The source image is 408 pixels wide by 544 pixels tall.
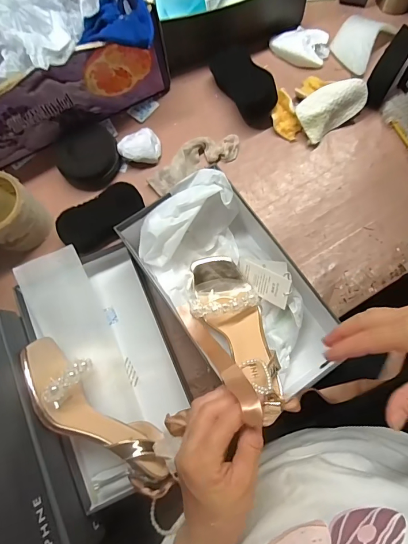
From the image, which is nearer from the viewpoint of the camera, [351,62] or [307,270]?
[307,270]

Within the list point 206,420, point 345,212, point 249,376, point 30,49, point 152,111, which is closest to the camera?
point 206,420

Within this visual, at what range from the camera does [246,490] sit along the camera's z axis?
0.966 ft

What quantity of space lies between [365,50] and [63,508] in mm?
758

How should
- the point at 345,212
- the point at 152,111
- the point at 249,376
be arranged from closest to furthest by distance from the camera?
the point at 249,376
the point at 345,212
the point at 152,111

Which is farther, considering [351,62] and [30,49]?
[351,62]

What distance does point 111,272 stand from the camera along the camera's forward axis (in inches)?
21.40

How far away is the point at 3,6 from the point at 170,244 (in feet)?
1.151

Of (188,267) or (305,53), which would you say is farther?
(305,53)

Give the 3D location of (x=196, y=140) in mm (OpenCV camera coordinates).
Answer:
(-9, -202, 565)

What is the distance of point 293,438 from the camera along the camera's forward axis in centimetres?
43.3

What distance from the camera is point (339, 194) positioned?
55.5cm

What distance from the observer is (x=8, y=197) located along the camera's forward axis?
52.6 centimetres

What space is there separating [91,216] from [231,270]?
0.696 ft

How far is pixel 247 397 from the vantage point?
30.8cm

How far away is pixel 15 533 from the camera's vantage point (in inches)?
13.14

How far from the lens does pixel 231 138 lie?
0.568 m

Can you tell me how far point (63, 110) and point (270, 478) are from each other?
54.8 cm

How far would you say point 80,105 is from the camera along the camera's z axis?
0.558 meters

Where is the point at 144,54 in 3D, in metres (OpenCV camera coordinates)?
(-0.081, -0.307, 0.529)

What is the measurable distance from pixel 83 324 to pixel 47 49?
34.6cm

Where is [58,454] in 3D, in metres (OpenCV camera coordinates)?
(-0.167, 0.213, 0.441)

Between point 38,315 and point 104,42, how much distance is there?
363 millimetres
